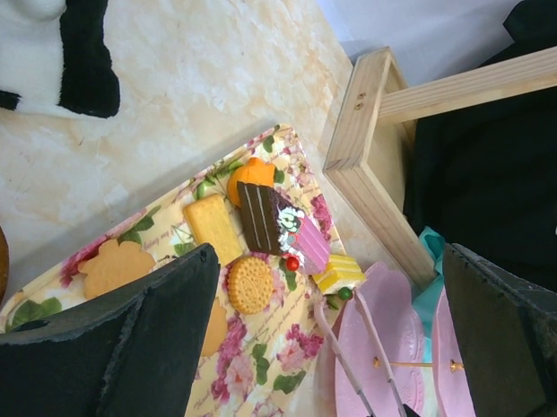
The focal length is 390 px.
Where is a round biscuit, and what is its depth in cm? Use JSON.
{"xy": [249, 285], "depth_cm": 32.0}
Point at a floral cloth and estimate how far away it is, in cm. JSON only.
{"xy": [265, 354], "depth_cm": 34.1}
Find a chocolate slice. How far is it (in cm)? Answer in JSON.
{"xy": [258, 218], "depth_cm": 31.7}
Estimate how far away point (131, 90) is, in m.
0.272
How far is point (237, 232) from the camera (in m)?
0.333
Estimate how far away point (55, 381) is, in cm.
6.2
